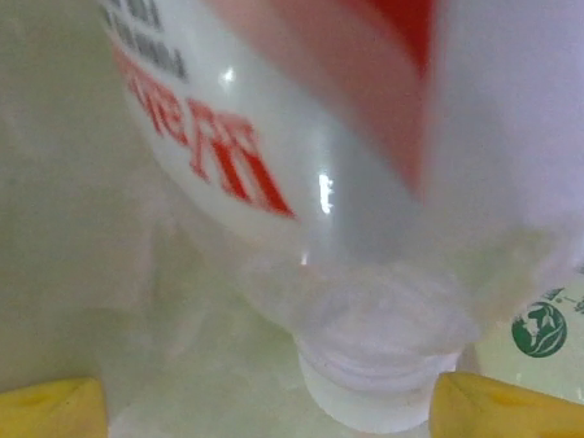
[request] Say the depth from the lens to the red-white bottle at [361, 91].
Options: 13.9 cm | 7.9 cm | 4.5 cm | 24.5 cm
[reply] 7.9 cm
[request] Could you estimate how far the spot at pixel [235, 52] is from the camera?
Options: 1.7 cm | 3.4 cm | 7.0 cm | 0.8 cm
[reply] 7.0 cm
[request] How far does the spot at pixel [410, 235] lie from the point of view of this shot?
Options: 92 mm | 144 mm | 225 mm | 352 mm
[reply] 92 mm
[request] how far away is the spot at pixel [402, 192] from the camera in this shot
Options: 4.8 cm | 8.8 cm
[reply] 8.8 cm
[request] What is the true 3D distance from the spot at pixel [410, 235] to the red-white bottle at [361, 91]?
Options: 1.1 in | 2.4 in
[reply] 1.1 in
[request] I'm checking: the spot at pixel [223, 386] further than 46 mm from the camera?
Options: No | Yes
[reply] Yes
